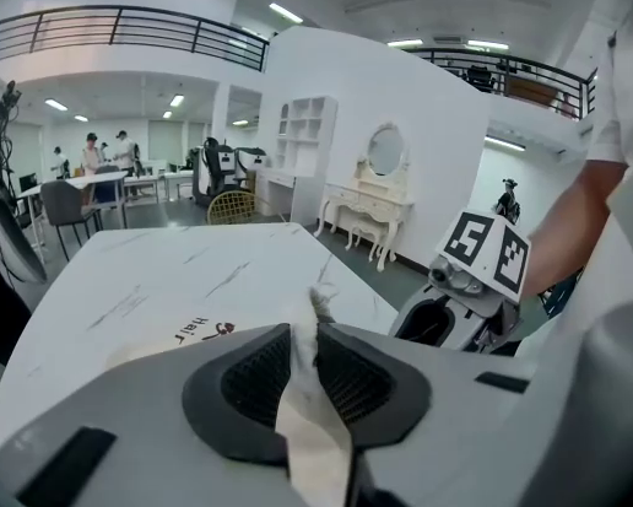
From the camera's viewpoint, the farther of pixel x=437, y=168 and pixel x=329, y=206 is pixel x=329, y=206.
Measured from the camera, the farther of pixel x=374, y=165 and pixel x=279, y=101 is pixel x=279, y=101.
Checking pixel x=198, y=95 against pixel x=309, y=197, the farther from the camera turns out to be pixel x=198, y=95.
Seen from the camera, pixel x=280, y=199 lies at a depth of 3.0 metres.
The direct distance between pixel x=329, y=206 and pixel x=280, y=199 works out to 0.9 metres.
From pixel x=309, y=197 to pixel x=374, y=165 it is 1.0 metres.
